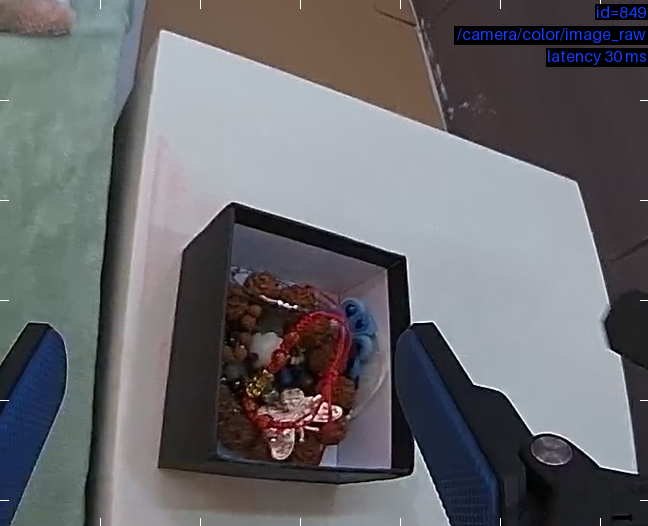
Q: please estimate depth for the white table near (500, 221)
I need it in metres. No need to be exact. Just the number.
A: 0.47
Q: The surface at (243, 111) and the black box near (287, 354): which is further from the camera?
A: surface at (243, 111)
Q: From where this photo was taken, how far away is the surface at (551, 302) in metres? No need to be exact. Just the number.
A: 0.47
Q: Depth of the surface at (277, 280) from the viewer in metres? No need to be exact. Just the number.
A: 0.29
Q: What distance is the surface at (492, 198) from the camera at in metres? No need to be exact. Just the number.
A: 0.48
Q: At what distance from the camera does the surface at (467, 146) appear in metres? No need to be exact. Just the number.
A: 0.49
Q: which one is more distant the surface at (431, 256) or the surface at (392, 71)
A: surface at (392, 71)
